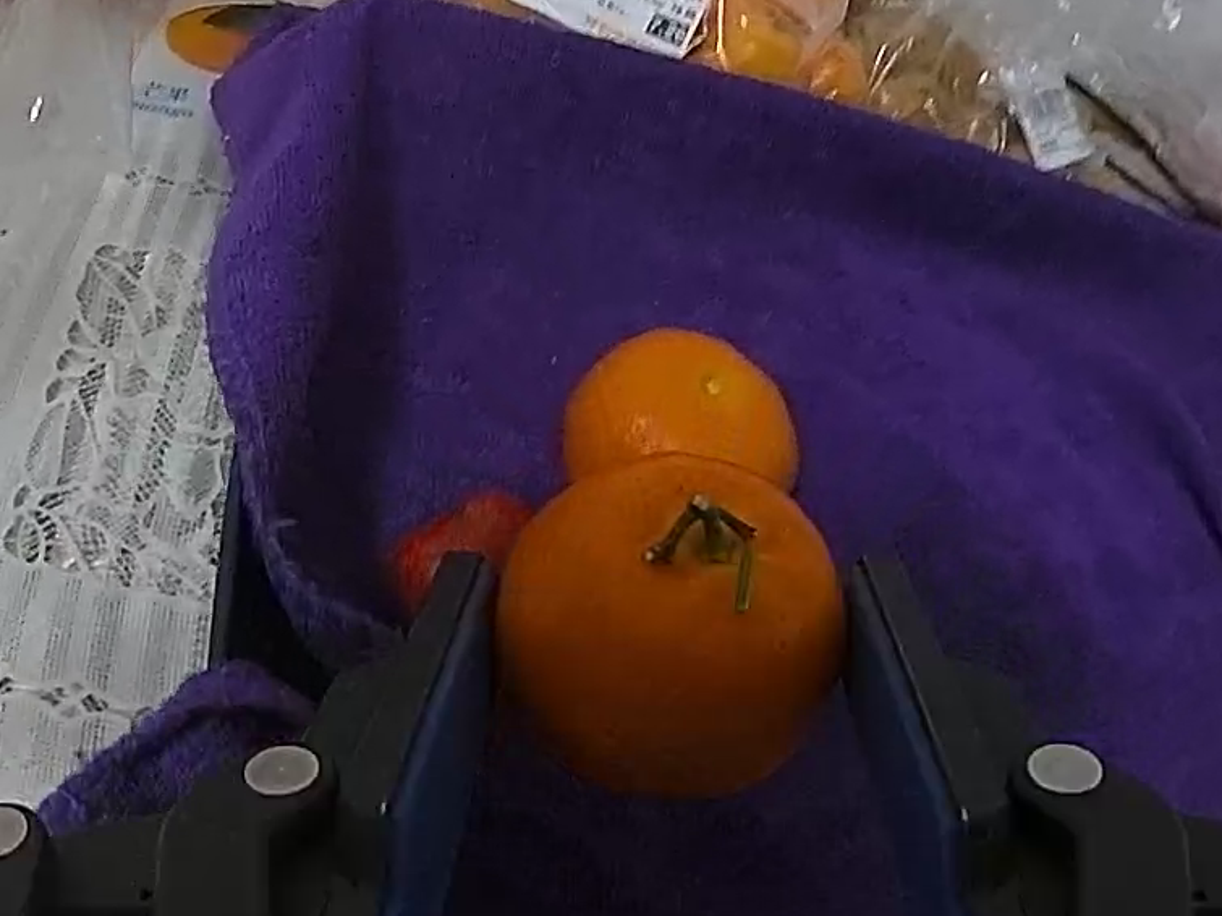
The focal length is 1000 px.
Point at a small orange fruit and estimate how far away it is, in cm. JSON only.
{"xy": [672, 390], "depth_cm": 16.3}
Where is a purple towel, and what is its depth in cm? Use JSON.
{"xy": [1041, 382], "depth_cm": 25.9}
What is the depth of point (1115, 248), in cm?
29.0
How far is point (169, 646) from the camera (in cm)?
13.2
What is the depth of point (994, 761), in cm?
7.8
